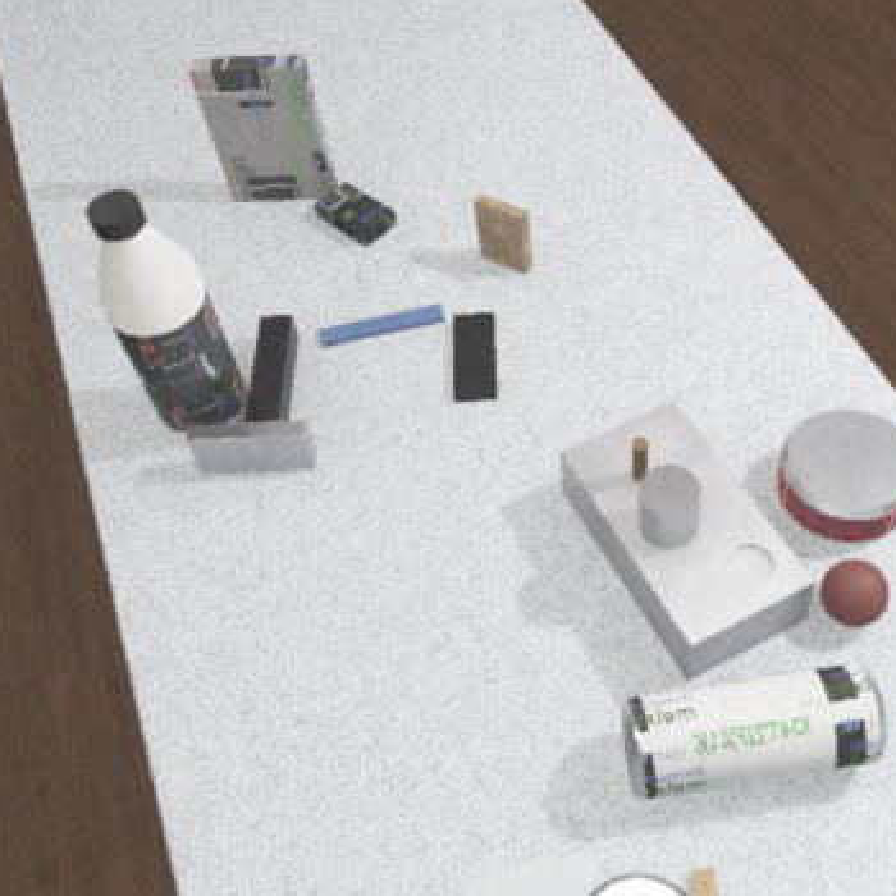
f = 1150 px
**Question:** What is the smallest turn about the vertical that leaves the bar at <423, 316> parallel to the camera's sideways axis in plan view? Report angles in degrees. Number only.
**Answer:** 11

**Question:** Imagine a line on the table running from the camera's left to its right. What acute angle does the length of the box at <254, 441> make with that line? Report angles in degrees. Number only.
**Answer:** 2

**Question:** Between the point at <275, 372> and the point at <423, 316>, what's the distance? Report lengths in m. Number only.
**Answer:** 0.117

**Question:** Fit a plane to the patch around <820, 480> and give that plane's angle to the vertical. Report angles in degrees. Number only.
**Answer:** 89

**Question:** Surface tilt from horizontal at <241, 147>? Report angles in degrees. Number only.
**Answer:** 90

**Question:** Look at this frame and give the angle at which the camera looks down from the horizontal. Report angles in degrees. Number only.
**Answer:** 52

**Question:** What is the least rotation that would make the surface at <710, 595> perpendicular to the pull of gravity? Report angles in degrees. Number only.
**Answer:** 0

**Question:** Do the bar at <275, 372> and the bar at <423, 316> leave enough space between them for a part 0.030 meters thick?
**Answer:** no

